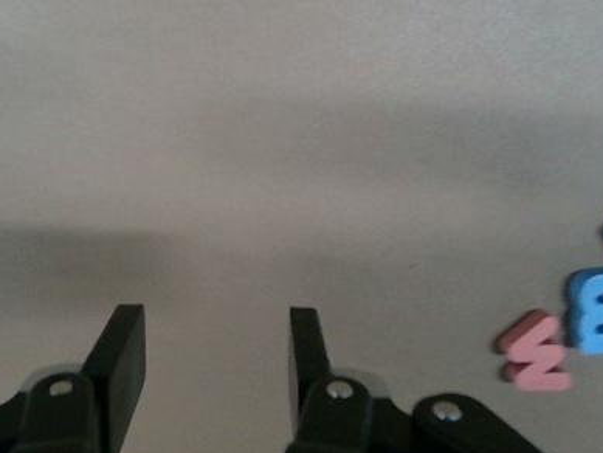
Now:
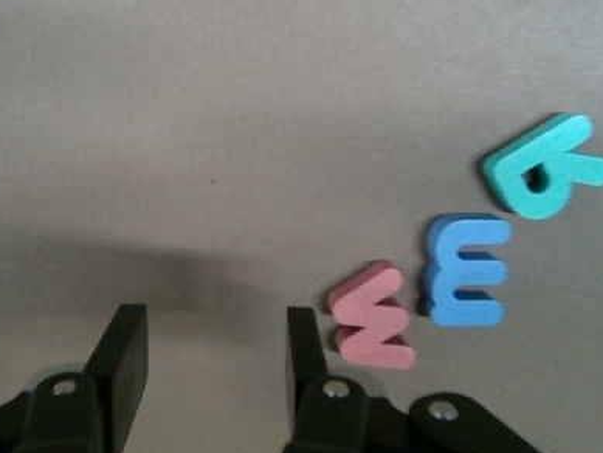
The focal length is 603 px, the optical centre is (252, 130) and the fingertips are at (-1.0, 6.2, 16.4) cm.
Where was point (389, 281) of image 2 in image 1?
[548, 326]
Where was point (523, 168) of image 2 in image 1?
out of view
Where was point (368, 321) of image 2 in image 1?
[534, 358]
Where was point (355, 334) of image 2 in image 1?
[525, 368]
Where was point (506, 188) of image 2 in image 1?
out of view
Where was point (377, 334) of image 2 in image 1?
[541, 366]
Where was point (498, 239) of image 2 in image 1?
out of view
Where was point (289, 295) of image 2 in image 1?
[470, 343]
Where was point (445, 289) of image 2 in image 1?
[589, 327]
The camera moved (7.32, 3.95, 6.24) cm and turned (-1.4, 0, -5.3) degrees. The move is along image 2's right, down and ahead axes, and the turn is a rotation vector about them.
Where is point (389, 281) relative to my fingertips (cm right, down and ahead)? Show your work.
In image 1: (548, 326)
Lens distortion: small
Corrected for the turn = (548, 326) rotated by (1.4, 0, 5.3) degrees = (527, 336)
Parallax in x = 527 - 389 = 138 px
Pixels from centre = 527 - 252 = 275 px
Depth = (focal length · move right - pixels from centre · move ahead) / parallax = (603 · 7.32 - 275 · 6.24) / 138 = (4413.96 - 1716) / 138 = 2697.96 / 138 = 19.6 cm
Right of the camera = (x - centre x) · depth / focal length = (389 - 252) · 19.6 / 603 = 4.5 cm
Down from the camera = (y - centre y) · depth / focal length = (281 - 130) · 19.6 / 603 = 4.9 cm
Offset = (right, down, depth) - fingertips = (4.5, 4.9, 19.6) - (-1.0, 6.2, 16.4) = (5.5, -1.3, 3.2) cm
If I closed now, would that point be between the fingertips? no
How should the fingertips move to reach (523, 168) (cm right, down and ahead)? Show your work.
In image 1: out of view, so can't triangulate
Depth ≈ 18.9 cm
Right of the camera = (x - centre x) · depth / focal length = (523 - 252) · 18.9 / 603 = 8.5 cm
Down from the camera = (y - centre y) · depth / focal length = (168 - 130) · 18.9 / 603 = 1.2 cm
Offset = (right, down, depth) - fingertips = (8.5, 1.2, 18.9) - (-1.0, 6.2, 16.4) = (9.5, -5.0, 2.5) cm
If I closed now, would that point be between the fingertips? no
